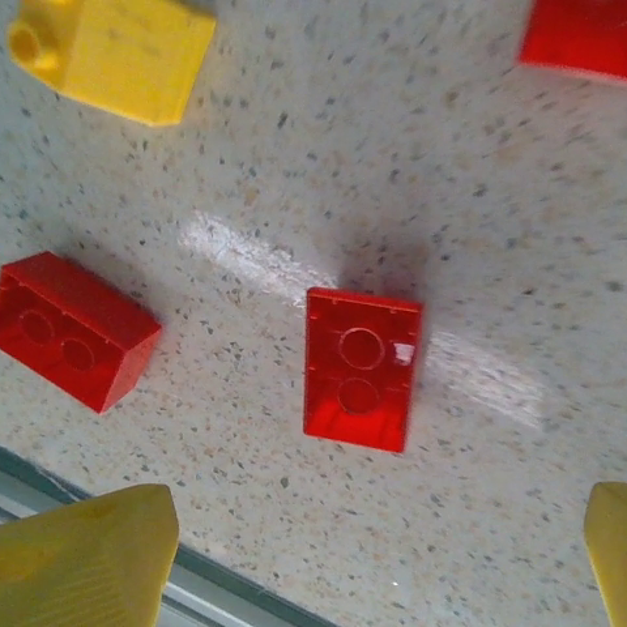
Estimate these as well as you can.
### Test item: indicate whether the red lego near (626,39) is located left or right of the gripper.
Right.

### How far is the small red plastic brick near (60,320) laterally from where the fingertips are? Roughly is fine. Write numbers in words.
Left: ten centimetres.

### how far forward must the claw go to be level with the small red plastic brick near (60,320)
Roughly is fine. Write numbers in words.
Eight centimetres.

